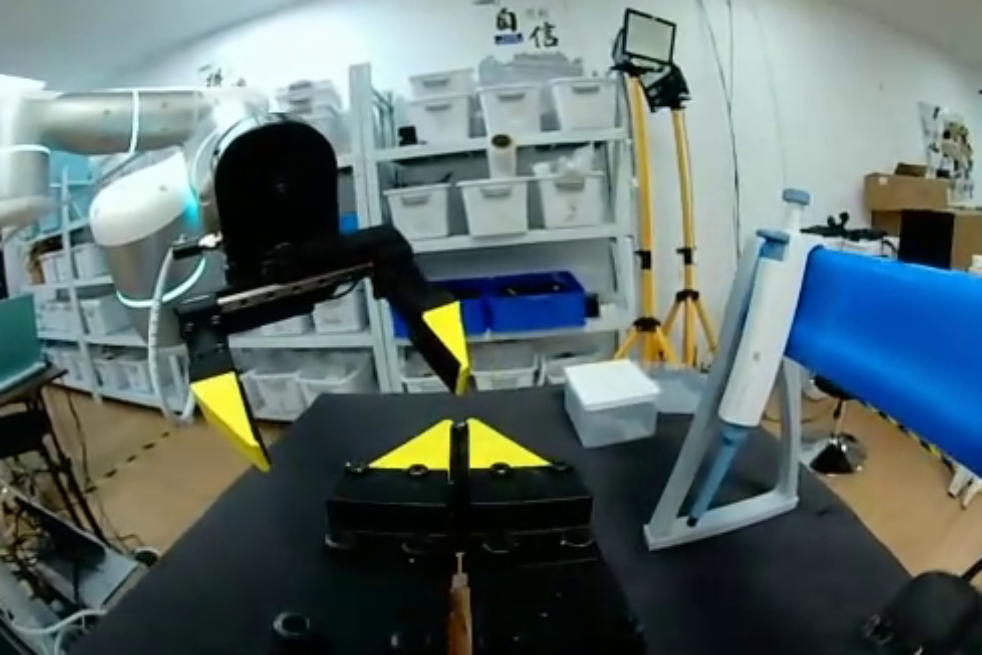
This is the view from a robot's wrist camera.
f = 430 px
* **the white box seen at (497, 203) width (real):** 0.25 meters
* **the white box seen at (497, 203) camera depth:** 1.72 meters
